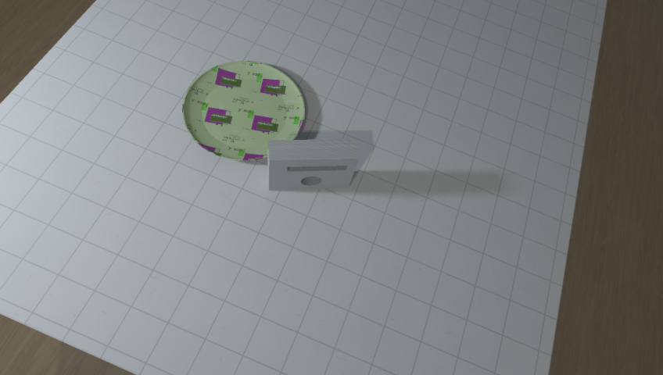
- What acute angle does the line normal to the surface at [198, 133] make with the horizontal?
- 69 degrees.
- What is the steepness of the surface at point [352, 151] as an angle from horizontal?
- 0 degrees.
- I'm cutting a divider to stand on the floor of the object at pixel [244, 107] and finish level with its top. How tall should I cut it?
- 0.4 inches.
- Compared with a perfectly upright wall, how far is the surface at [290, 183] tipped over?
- 0 degrees.
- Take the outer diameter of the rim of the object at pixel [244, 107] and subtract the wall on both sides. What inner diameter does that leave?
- 7.3 inches.
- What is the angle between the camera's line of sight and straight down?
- 27 degrees.
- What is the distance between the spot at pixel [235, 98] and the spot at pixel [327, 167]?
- 8.4 inches.
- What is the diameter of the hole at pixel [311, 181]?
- 1.2 inches.
